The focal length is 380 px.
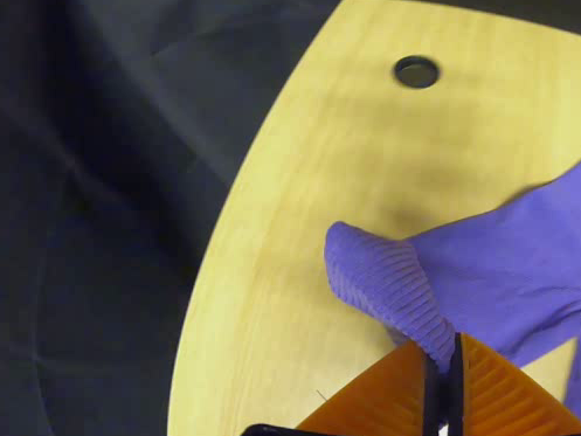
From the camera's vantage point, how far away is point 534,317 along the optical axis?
0.798 feet

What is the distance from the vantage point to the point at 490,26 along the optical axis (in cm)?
36.2

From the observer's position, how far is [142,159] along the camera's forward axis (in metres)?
0.654

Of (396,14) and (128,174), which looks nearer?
(396,14)

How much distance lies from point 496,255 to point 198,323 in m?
0.286

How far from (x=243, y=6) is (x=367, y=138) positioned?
40.2 cm

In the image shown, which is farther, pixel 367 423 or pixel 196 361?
pixel 196 361

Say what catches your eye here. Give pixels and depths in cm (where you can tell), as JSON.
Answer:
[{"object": "counter", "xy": [346, 147], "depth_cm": 35.6}, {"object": "sleeve", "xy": [393, 288]}]

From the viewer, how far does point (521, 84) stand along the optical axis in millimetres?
322

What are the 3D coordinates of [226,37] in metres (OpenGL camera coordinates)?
(-0.139, 0.337, -0.579)

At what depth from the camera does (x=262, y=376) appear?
0.312m

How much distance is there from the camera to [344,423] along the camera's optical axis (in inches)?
3.44

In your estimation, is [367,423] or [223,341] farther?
[223,341]

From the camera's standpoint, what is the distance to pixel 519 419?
0.074 metres

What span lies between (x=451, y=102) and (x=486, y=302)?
230 millimetres

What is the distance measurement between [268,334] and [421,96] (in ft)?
1.002

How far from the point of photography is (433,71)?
35.6 centimetres

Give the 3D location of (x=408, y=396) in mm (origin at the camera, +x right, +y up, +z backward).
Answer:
(30, -62, -97)
